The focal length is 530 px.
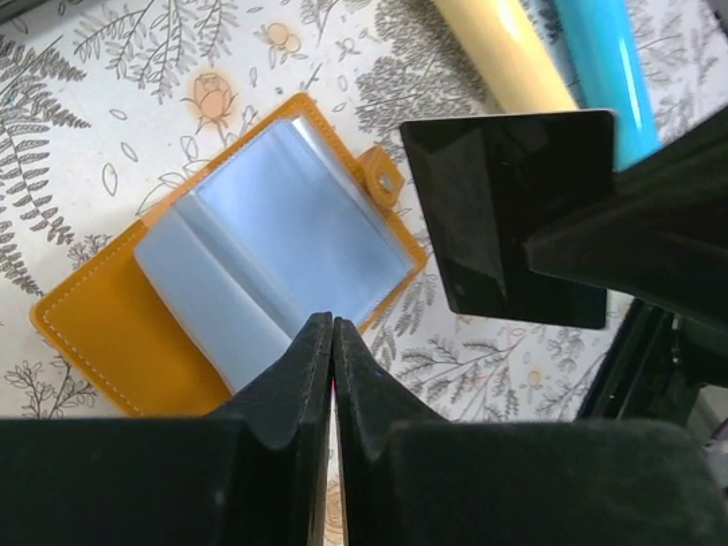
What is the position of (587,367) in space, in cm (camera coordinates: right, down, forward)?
(14.2, 6.0, 34.2)

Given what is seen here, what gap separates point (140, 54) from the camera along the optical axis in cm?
20.7

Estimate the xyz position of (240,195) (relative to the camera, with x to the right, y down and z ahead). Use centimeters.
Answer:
(-5.1, -3.2, 21.5)

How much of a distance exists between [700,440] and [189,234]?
413mm

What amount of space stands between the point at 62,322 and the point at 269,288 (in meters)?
0.086

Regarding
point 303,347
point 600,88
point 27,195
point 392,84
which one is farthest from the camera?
point 600,88

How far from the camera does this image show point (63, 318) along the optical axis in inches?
6.04

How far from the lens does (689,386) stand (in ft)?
1.276

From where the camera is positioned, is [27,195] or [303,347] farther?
[27,195]

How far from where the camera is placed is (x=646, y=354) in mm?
364

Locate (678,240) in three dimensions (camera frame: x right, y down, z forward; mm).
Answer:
(75, -8, 128)

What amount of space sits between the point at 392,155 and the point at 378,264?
0.059 meters

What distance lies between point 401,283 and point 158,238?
0.417 feet

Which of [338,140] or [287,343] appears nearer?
[287,343]

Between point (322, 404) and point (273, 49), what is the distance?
0.196 metres

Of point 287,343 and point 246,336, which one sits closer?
point 246,336

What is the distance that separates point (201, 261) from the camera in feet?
0.626

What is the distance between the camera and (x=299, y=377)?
0.096 meters

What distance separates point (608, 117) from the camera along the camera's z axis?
0.396 feet

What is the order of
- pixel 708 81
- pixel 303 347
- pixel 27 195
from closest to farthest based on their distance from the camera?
pixel 303 347 → pixel 27 195 → pixel 708 81

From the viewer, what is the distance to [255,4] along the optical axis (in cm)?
23.1

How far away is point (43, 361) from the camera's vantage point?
190 mm

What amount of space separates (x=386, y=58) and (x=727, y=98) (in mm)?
322
